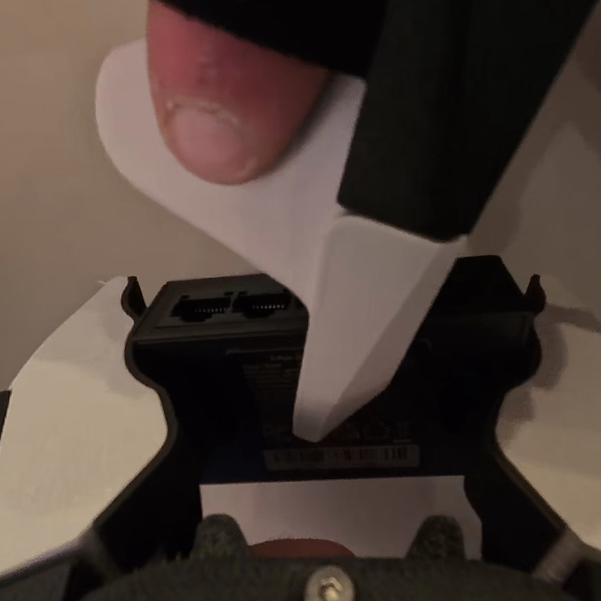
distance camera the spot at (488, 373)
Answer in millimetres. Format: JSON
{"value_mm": 87}
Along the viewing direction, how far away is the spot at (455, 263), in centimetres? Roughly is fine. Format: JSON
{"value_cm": 10}
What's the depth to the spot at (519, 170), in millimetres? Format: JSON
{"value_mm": 250}
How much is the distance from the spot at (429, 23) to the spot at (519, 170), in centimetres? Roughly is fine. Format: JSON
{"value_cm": 25}
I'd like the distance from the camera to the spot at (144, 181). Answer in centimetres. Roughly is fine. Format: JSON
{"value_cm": 7}
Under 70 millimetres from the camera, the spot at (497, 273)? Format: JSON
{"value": false}
